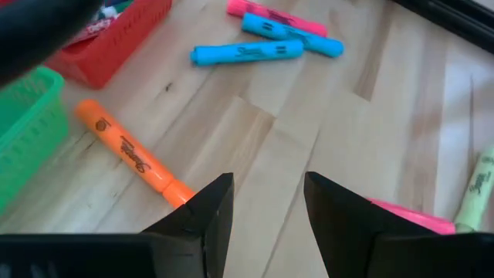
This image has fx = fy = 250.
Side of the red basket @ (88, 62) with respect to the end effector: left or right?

left

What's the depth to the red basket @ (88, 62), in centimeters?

17.2cm

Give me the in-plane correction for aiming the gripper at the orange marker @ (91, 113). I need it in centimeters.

13.0cm to the left / 1.1cm up

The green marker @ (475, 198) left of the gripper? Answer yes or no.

no

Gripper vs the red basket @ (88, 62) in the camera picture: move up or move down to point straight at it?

up

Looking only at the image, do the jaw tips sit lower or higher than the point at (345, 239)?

higher

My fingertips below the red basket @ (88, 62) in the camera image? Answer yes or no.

yes

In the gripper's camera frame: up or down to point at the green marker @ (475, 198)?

down

